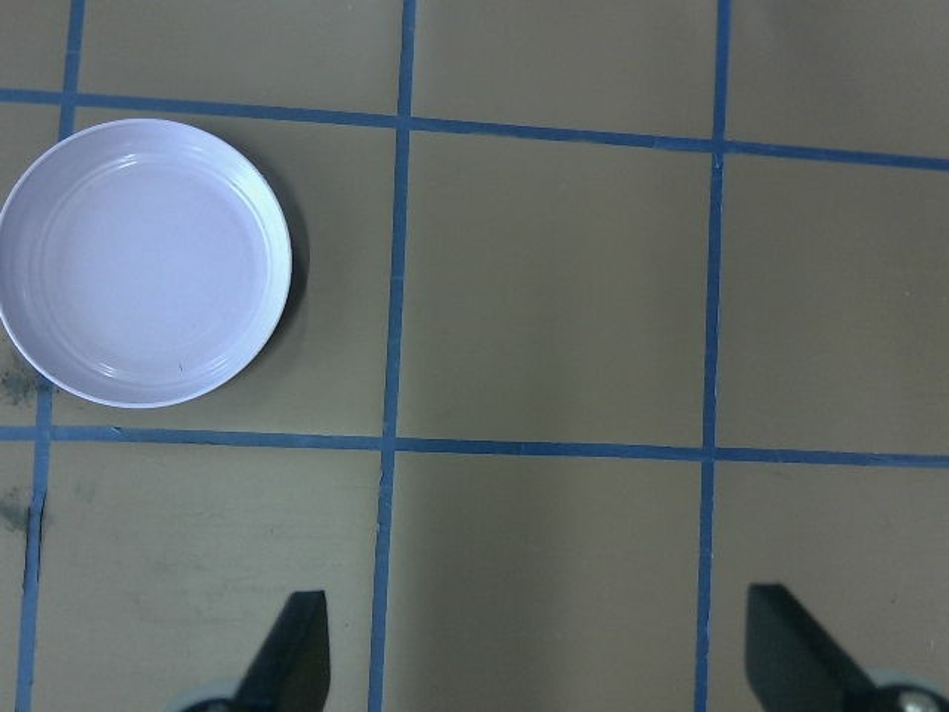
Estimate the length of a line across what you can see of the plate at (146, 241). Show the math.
Actual size ≈ 19.7 cm
Edges: (145, 119), (145, 407)
Size in pixels = 407 − 119 = 288 px
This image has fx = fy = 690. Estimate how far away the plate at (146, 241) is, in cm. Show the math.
Distance = focal length × actual size / size in pixels = 690 × 19.7 / 288 = 47.2 cm
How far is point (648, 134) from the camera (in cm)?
52.4
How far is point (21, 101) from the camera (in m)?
0.486
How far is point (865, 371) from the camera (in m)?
0.529
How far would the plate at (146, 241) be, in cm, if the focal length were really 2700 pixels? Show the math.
Distance = focal length × actual size / size in pixels = 2700 × 19.7 / 288 = 184.7 cm
